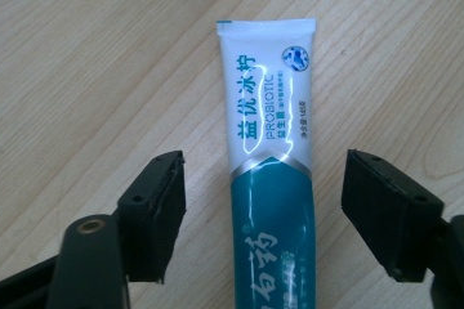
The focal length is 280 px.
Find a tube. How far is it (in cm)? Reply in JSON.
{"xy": [266, 46], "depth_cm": 12.7}
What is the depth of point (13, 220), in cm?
14.7
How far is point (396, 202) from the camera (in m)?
0.072
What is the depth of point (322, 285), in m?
0.128
